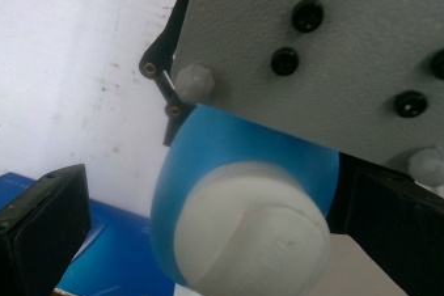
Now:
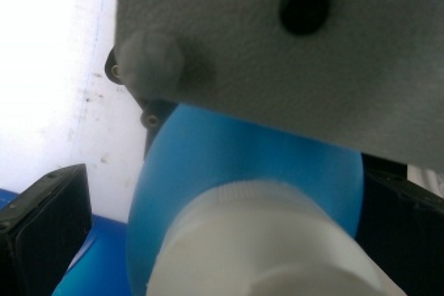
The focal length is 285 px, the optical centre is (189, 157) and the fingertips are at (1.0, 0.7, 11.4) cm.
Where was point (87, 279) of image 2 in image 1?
[97, 264]
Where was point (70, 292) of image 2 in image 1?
[81, 274]
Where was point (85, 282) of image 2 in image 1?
[96, 266]
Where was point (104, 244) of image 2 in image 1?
[113, 232]
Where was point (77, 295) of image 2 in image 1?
[89, 278]
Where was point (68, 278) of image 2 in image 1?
[79, 261]
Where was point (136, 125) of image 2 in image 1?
[152, 116]
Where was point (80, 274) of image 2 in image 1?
[91, 258]
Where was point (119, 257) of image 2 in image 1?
[129, 245]
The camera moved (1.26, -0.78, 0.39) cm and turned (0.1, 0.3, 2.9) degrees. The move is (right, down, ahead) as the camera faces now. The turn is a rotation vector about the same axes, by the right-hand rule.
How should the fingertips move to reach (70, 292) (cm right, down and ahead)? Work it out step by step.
Same point in image 1: (81, 274)
Lens distortion: small, but the shift is too small to rely on once the turn is undone
Estimated depth: about 24.5 cm
Right of the camera = (x - centre x) * depth / focal length = (70 - 189) * 24.5 / 285 = -10.2 cm
Down from the camera = (y - centre y) * depth / focal length = (292 - 157) * 24.5 / 285 = 11.6 cm
Offset = (right, down, depth) - fingertips = (-10.2, 11.6, 24.5) - (1.0, 0.7, 11.4) = (-11.2, 10.9, 13.1) cm
Between the fingers? no
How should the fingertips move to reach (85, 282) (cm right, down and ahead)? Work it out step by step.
Same point in image 1: (96, 266)
Lens distortion: small
With the camera's turn undone = (96, 266) rotated by (-0.1, -0.3, -2.9) degrees = (100, 271)
Disparity in x = 100 - 85 = 15 px
Pixels from centre = 100 - 189 = -89 px
Depth = (focal length * move right - pixels from centre * move ahead) / disparity = (285 * 1.26 - (-89) * 0.39) / 15 = (359.1 - (-34.71)) / 15 = 393.81 / 15 = 26.3 cm
Right of the camera = (x - centre x) * depth / focal length = (85 - 189) * 26.3 / 285 = -9.6 cm
Down from the camera = (y - centre y) * depth / focal length = (282 - 157) * 26.3 / 285 = 11.5 cm
Offset = (right, down, depth) - fingertips = (-9.6, 11.5, 26.3) - (1.0, 0.7, 11.4) = (-10.6, 10.8, 14.9) cm
Between the fingers? no
